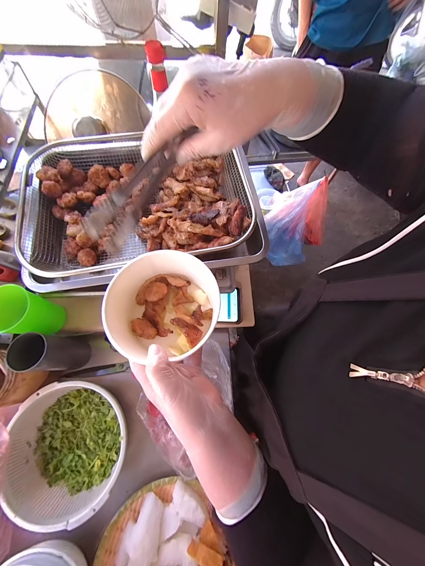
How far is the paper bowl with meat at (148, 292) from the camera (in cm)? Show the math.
Edge pixels: (101, 308), (219, 308)
True span ≈ 16.0 cm
Span in the image = 219 − 101 = 118 px
Focal length ≈ 210 px
Distance from the camera = focal length × true span / span in the image = 210 × 16.0 / 118 = 28.5 cm
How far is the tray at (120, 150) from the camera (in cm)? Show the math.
Edge pixels: (14, 230), (251, 190)
True span ≈ 43.9 cm
Span in the image = √((251 − 14)² + (230 − 190)²) = 240 px
Distance from the camera = focal length × true span / span in the image = 210 × 43.9 / 240 = 38.4 cm
